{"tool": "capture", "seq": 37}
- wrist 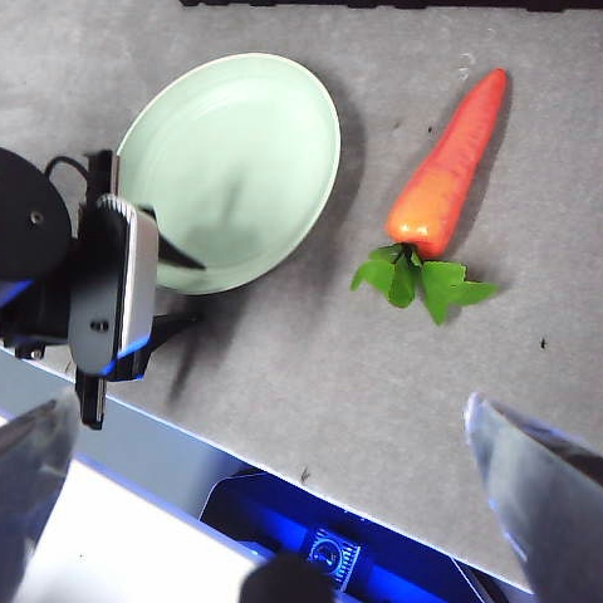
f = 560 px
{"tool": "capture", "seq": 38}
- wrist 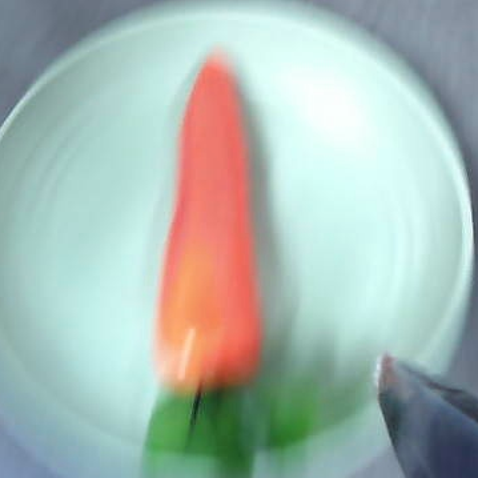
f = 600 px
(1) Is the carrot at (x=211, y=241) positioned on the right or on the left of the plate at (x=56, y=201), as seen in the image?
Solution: right
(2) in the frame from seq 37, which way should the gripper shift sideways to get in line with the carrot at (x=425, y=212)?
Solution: right
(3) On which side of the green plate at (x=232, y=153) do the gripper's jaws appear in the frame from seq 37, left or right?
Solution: right
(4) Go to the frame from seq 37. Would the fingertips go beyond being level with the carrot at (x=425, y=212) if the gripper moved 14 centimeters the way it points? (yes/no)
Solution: no
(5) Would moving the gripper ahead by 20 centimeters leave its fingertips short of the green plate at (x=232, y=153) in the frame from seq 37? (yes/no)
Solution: yes
